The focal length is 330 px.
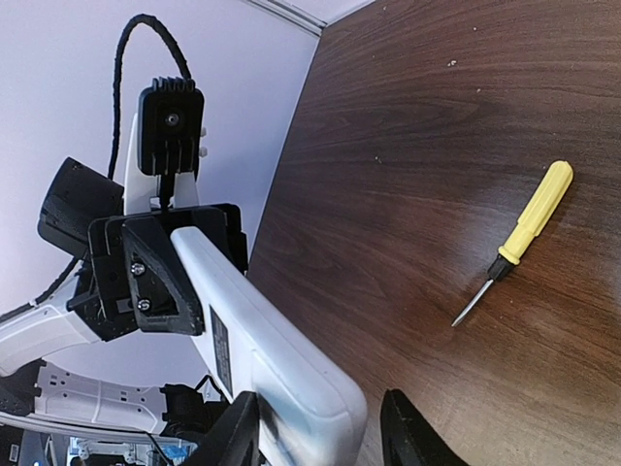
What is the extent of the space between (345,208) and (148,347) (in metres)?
0.498

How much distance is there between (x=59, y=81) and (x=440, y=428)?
2.383ft

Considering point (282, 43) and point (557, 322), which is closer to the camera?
point (557, 322)

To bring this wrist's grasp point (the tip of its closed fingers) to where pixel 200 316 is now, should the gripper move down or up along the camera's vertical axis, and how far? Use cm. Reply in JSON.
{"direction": "up", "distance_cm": 2.1}

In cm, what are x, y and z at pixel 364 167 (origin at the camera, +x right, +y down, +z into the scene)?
(5.9, -7.6, 39.0)

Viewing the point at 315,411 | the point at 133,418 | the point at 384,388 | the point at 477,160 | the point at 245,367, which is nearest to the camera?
the point at 315,411

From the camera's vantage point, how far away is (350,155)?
41.9cm

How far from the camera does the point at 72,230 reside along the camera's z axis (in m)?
0.207

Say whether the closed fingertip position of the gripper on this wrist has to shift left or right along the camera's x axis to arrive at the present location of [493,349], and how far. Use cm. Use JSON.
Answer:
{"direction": "right", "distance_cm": 13.1}

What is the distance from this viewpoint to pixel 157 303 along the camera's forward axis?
0.164m

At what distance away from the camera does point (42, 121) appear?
0.417 metres

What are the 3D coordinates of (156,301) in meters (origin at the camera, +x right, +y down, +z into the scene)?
(-0.087, 0.039, 0.164)

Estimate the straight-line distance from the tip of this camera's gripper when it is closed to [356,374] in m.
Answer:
0.251

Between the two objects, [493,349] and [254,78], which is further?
[254,78]

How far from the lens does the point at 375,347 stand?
310mm

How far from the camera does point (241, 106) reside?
61.0 cm

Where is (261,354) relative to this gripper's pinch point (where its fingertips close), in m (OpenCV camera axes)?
(-0.016, -0.021, -0.008)

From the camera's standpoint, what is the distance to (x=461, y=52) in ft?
0.950

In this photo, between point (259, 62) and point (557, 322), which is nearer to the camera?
point (557, 322)

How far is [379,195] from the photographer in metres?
0.356

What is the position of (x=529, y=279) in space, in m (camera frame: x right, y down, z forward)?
(0.153, 0.034, 0.200)

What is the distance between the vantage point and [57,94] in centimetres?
42.2

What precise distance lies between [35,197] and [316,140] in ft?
1.678

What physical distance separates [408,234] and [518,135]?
0.455ft

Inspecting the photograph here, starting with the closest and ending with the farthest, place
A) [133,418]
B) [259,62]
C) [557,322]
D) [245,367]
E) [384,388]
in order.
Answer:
[245,367] < [557,322] < [384,388] < [133,418] < [259,62]

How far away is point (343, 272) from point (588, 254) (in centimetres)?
26.1

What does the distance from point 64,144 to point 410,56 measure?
571 millimetres
